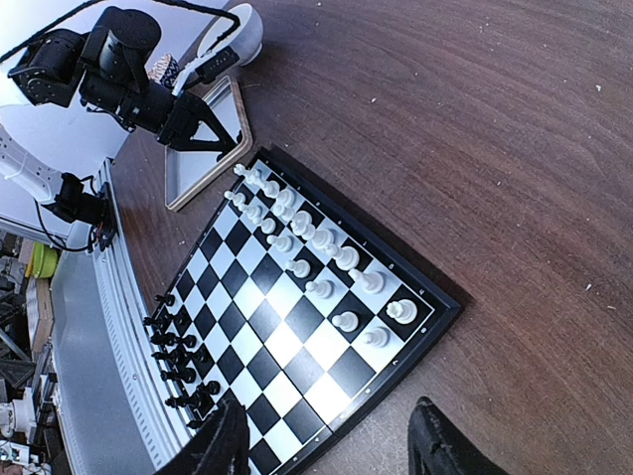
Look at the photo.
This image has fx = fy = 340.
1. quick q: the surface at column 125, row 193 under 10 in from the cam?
No.
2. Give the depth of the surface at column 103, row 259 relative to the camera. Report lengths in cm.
59.9 cm.
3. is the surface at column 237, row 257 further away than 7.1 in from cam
Yes.
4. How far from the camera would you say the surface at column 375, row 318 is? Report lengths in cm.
25.0 cm.
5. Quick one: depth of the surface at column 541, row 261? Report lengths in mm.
206 mm.
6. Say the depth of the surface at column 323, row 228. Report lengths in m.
0.299 m.
